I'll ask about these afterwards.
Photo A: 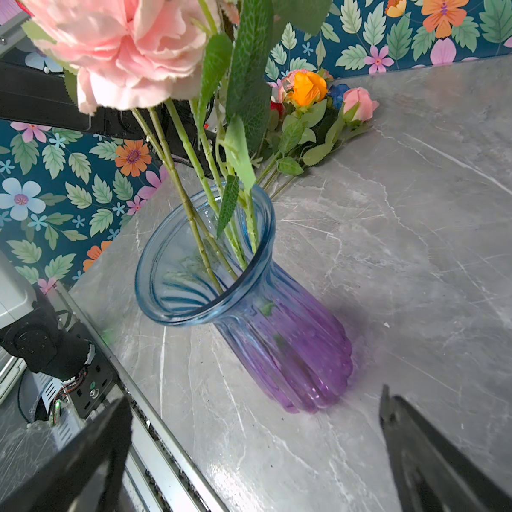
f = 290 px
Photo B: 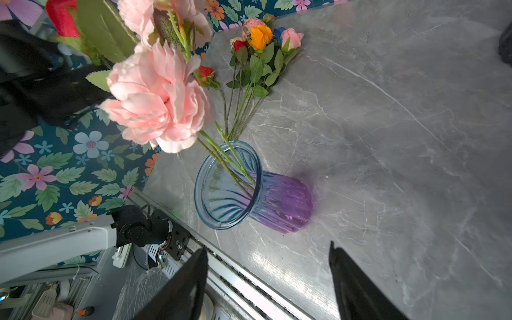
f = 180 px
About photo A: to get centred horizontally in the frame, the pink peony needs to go right.
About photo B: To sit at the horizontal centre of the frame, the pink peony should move right.
